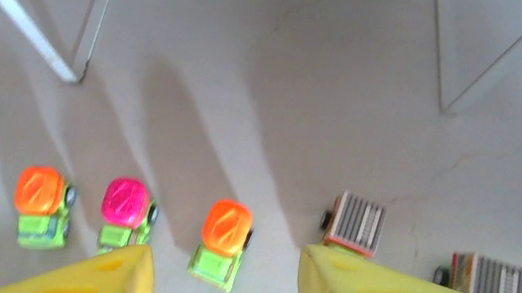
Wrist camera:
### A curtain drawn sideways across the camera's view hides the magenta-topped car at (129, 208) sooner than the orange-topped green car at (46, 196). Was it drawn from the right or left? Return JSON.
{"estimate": "right"}

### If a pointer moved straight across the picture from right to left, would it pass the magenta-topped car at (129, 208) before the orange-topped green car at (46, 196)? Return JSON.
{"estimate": "yes"}

